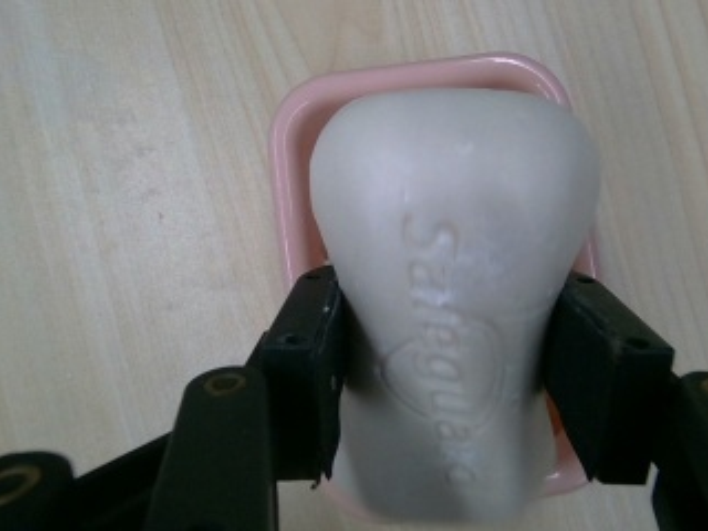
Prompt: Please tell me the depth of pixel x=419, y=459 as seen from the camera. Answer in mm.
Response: 75 mm

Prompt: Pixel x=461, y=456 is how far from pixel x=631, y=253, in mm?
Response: 120 mm

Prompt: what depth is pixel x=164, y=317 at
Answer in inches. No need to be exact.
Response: 6 in

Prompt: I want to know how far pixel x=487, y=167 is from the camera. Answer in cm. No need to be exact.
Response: 7 cm

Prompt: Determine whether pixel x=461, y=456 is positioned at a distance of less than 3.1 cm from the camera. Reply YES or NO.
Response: NO

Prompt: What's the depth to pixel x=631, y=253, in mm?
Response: 157 mm

